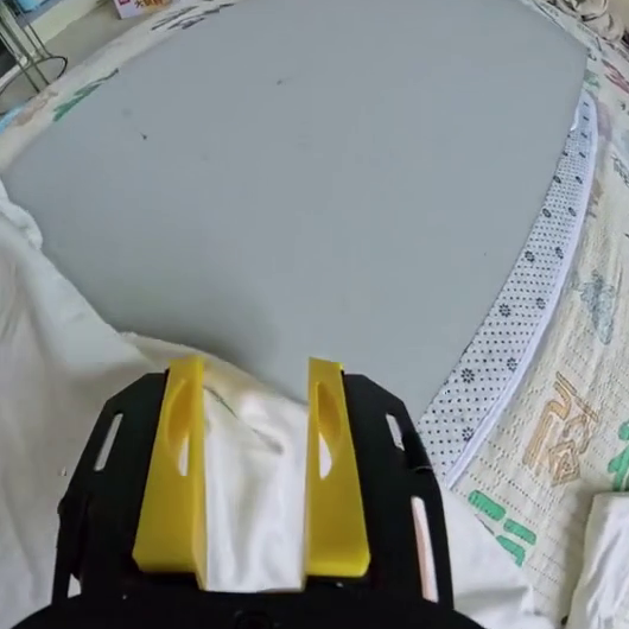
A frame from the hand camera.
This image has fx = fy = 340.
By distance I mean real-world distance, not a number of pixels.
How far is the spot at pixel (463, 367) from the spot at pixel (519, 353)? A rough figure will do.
7 centimeters
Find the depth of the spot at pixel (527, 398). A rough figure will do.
30 centimeters
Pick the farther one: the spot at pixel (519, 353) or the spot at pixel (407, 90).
The spot at pixel (407, 90)
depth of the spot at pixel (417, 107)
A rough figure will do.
39 centimeters
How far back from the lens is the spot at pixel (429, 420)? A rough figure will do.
28 centimeters
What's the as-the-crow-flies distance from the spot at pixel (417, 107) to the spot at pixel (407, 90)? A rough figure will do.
3 centimeters
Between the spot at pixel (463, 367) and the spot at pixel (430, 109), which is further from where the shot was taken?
The spot at pixel (430, 109)
